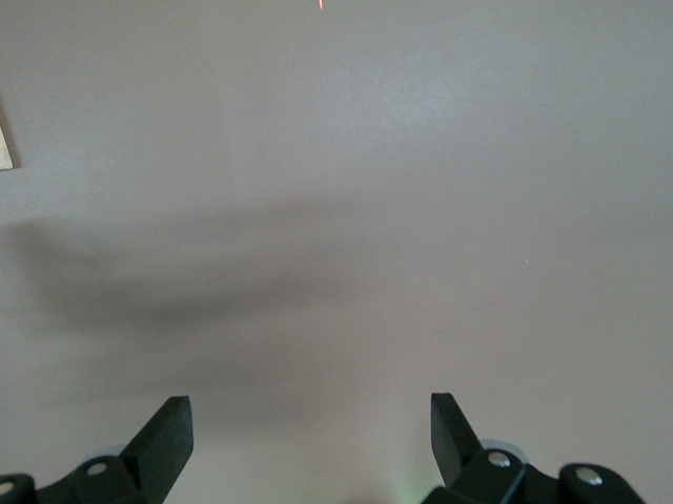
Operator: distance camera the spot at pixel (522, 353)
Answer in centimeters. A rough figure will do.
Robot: 58 cm
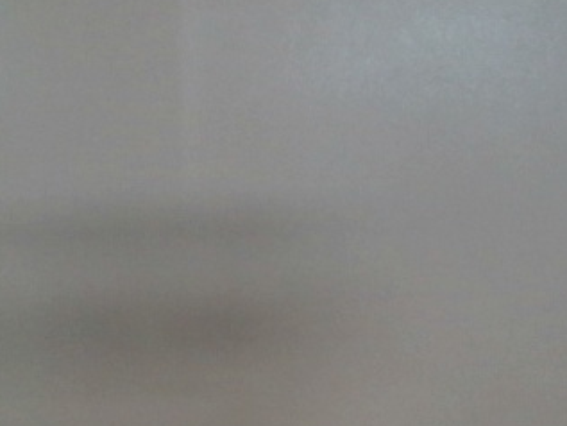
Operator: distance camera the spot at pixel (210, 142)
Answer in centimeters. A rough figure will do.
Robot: 63 cm
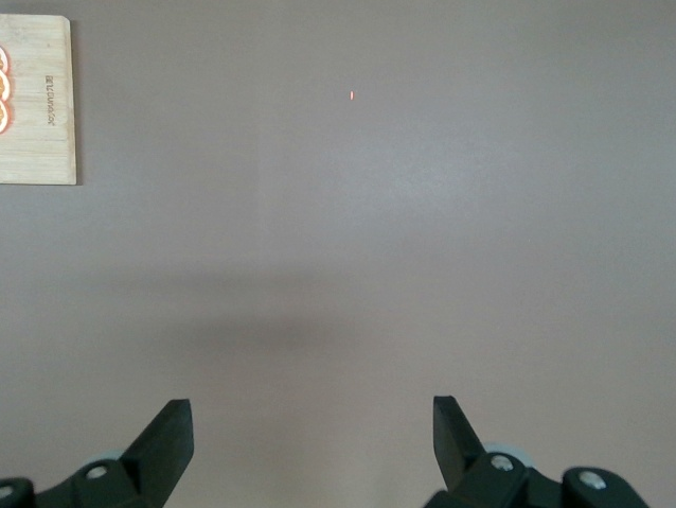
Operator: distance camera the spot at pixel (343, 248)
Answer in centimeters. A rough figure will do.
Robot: 62 cm
